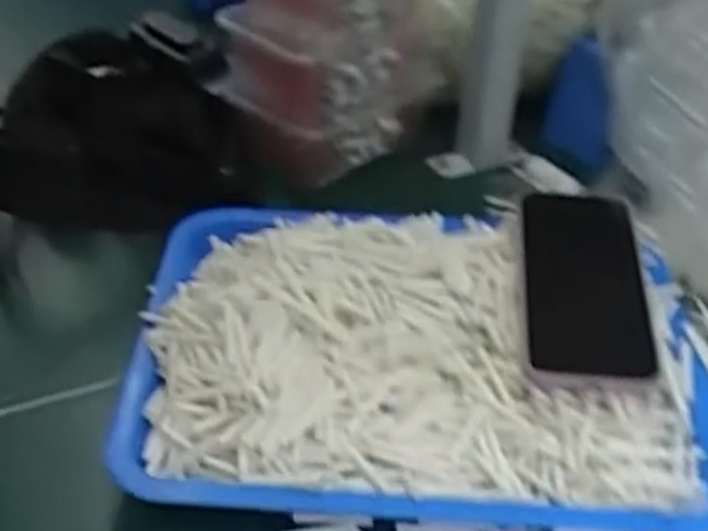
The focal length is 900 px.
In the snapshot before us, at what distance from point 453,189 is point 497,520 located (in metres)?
0.339

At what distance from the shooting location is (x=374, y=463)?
0.463 meters

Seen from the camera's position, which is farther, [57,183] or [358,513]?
[57,183]

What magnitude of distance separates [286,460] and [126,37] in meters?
0.461

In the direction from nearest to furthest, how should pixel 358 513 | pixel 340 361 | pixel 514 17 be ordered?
pixel 358 513, pixel 340 361, pixel 514 17

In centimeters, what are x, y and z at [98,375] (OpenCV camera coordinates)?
(-15.3, 6.6, 53.1)

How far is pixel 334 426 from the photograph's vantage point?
467 mm

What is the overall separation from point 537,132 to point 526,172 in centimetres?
3.7

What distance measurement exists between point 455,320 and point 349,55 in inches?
8.82

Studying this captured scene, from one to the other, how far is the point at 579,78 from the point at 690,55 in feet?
0.383

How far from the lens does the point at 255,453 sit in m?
0.451

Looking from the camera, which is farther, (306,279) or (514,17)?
(514,17)

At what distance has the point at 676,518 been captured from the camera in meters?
0.441

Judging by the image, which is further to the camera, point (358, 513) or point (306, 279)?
point (306, 279)

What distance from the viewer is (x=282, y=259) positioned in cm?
54.2

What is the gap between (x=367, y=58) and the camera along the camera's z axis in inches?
25.74

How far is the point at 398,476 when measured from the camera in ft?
1.523

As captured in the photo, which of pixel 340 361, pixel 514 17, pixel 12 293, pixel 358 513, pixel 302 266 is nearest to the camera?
pixel 358 513

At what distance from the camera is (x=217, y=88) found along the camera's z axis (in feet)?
2.374

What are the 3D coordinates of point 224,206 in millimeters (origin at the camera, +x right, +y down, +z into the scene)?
(-90, -41, 619)

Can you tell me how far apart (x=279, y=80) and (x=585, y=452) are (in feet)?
1.227

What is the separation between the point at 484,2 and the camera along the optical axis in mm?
712

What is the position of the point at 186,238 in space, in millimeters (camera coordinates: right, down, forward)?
(-111, -18, 591)
